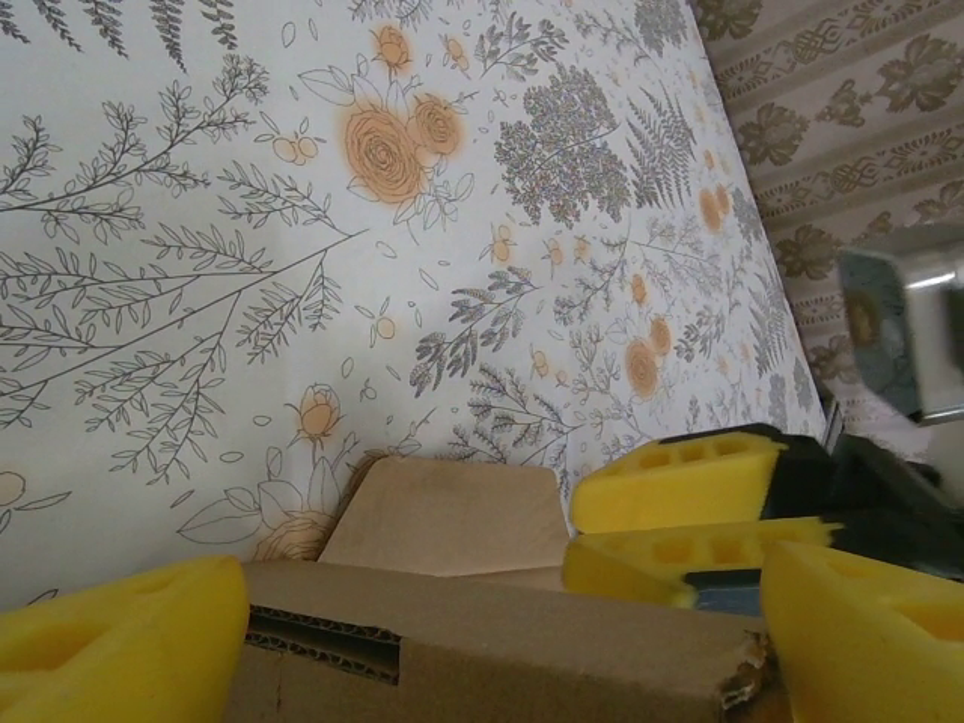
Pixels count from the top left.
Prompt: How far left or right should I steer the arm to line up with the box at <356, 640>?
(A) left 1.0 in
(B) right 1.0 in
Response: A

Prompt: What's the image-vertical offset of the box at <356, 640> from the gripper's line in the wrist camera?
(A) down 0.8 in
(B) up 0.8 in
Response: A

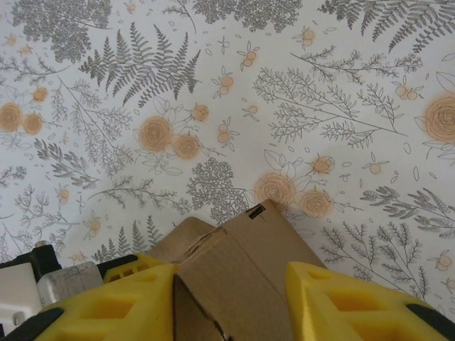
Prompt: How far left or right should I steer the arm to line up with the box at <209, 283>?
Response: left 0.3 in

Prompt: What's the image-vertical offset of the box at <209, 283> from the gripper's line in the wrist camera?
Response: down 0.4 in

